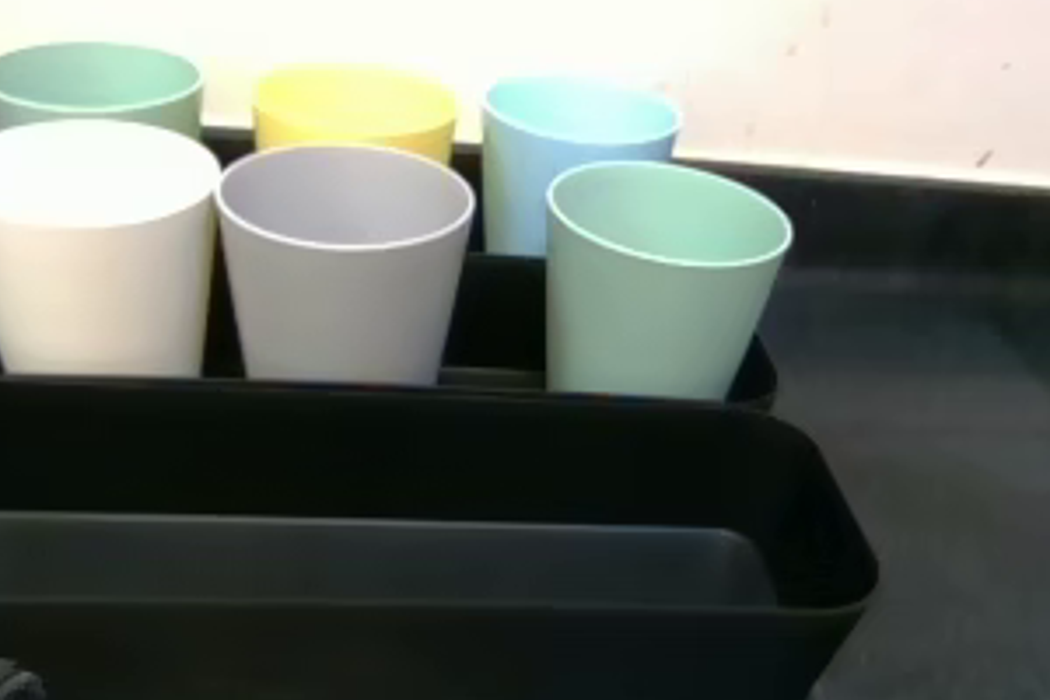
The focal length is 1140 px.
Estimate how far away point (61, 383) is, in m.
0.31
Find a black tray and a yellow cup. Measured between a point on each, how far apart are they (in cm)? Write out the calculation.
Black tray: pixel (215, 547), depth: about 32.9 cm
Yellow cup: pixel (323, 103), depth: about 41.0 cm
Offset in the image plane: about 15.2 cm
Depth offset = 41.0 - 32.9 = 8.1 cm
Total distance = sqrt(offset in the image plane^2 + depth offset^2) = sqrt(15.2^2 + 8.1^2) = 17.2 cm
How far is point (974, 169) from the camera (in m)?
0.51
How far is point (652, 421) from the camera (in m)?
0.33
